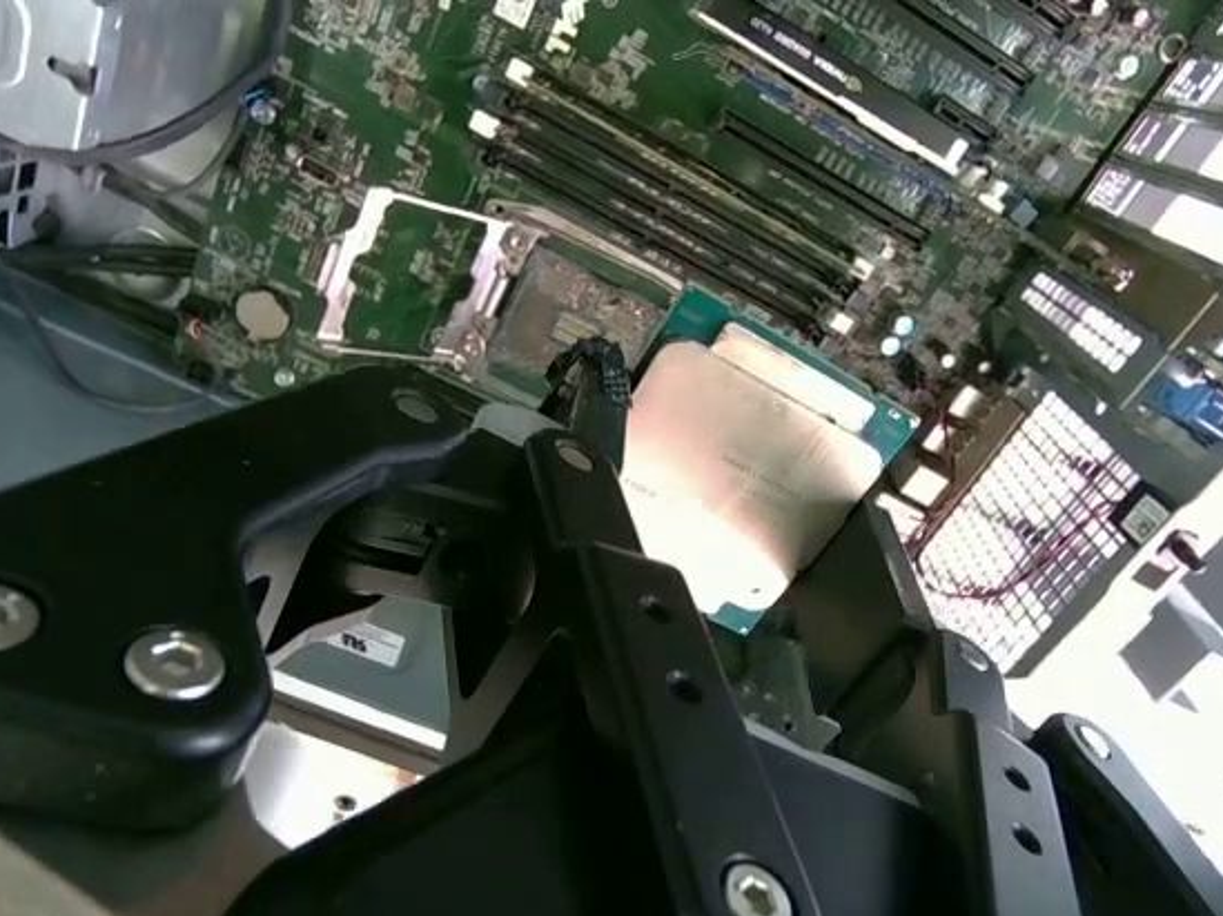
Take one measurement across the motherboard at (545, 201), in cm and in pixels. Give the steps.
Actual size ≈ 32.5 cm
Edge pixels: (212, 201), (1070, 201)
Size in the image = 1070 - 212 = 858 px
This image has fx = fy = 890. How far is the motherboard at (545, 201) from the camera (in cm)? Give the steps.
Depth = focal length * actual size / size in the image = 890 * 32.5 / 858 = 33.7 cm
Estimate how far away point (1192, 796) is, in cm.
52.5
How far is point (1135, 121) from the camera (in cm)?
31.7
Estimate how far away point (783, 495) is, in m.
0.153
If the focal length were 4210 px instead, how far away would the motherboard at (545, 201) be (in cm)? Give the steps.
Depth = focal length * actual size / size in the image = 4210 * 32.5 / 858 = 159.5 cm
